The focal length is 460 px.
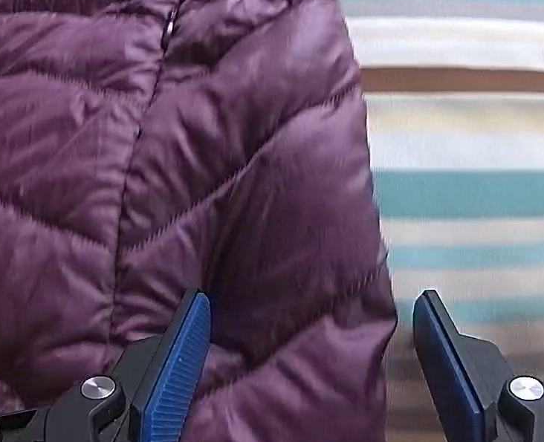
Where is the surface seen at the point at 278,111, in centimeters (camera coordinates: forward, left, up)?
(14.1, -0.2, 3.4)

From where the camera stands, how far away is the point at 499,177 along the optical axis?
14.2 cm

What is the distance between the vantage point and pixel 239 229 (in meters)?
0.126

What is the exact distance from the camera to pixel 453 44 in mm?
175

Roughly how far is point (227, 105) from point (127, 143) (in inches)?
1.48

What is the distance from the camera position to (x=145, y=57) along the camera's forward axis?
174mm

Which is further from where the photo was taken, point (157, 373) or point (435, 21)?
point (435, 21)

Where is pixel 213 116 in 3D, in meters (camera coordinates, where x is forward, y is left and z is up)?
(0.146, 0.019, 0.034)

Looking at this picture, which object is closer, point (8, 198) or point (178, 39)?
point (8, 198)

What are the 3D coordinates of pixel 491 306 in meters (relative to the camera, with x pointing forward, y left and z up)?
(0.125, -0.065, -0.027)

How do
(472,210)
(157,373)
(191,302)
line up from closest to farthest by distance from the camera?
1. (157,373)
2. (191,302)
3. (472,210)

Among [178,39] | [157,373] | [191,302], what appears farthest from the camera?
[178,39]

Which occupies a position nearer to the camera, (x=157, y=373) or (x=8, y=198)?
(x=157, y=373)

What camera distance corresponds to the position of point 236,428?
4.11 inches

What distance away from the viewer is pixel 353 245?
4.51 inches

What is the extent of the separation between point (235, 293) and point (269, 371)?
2.3 cm

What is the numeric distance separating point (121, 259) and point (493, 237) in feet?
0.377

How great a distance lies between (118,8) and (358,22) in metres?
0.114

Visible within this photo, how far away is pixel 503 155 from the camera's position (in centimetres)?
14.5

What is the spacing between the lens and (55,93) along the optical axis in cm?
16.8

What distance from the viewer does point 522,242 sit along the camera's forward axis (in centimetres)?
13.0

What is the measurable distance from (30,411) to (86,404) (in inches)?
0.66

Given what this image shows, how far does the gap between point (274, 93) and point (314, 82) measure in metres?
0.013
